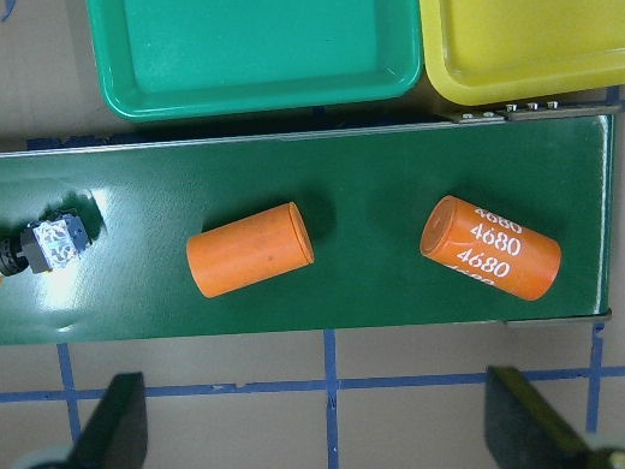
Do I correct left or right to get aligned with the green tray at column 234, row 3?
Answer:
For the green tray at column 234, row 3, it's left.
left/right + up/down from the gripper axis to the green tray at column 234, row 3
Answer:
The gripper should go 4.1 centimetres left and 16.6 centimetres up.
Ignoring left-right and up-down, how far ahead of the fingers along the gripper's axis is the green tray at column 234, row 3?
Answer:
30.3 centimetres.
